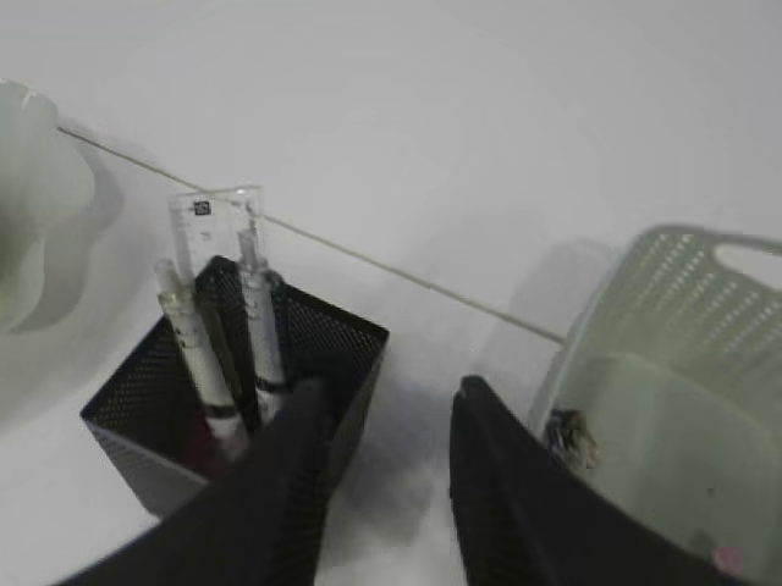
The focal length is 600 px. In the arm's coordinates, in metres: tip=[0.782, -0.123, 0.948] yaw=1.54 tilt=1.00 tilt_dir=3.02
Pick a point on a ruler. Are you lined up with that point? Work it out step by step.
Ruler: at (215, 224)
Spot straight below the gripper: (330, 538)
Error right in the picture ≈ -0.050 m
Error up in the picture ≈ 0.082 m
Picture right, in the arm's axes = (cos(yaw), sin(yaw)) = (cos(1.54), sin(1.54)) = (0.031, 1.000)
Picture up, in the arm's axes = (-sin(yaw), cos(yaw)) = (-1.000, 0.031)
Move = error right · picture right + error up · picture up = -0.050 · (0.031, 1.000) + 0.082 · (-1.000, 0.031) = (-0.084, -0.047) m
New position = tip + move = (0.782, -0.123) + (-0.084, -0.047) = (0.698, -0.170) m
Length of the move = √((-0.084)² + (-0.047)²) = 0.096 m
Lined up (within 0.02 m)? 0.096 ≥ 0.02, so no
